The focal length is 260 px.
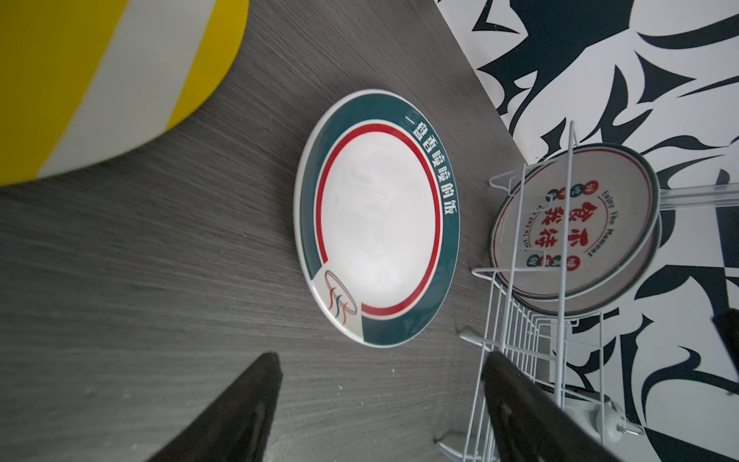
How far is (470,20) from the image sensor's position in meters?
0.379

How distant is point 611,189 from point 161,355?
0.422m

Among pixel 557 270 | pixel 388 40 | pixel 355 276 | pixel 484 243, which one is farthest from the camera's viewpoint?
pixel 484 243

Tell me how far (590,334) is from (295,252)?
783 millimetres

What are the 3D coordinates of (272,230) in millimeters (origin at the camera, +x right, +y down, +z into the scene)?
(-69, 5, 170)

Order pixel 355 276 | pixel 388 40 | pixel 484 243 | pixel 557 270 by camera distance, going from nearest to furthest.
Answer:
1. pixel 355 276
2. pixel 388 40
3. pixel 557 270
4. pixel 484 243

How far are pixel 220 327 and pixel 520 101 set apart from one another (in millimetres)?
569

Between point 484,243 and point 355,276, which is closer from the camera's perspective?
point 355,276

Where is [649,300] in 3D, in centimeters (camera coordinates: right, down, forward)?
(62.3, 16.8, 58.9)

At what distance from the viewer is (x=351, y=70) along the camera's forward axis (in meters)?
0.227

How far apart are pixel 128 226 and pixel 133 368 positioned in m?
0.062

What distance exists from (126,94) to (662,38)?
1.936ft

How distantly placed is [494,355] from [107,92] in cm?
18.7

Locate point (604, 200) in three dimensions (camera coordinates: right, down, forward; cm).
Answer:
(26.3, -2.4, 29.7)

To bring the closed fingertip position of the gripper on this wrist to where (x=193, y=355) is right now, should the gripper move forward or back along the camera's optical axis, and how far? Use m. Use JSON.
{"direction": "forward", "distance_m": 0.040}

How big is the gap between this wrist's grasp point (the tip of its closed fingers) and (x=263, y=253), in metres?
0.106

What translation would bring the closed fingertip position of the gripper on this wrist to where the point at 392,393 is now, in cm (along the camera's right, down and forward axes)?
(1.5, 10.1, 14.8)

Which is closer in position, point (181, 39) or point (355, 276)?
point (181, 39)

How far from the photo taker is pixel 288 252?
17.8 cm

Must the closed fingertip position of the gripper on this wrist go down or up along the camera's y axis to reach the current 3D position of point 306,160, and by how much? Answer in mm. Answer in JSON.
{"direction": "up", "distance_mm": 87}

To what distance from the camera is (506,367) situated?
78 mm

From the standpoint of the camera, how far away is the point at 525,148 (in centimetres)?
61.1

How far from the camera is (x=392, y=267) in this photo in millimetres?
242

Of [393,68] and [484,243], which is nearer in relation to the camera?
[393,68]

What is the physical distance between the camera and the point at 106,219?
0.116 m

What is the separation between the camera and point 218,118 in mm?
150

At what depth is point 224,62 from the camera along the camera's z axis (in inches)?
5.64
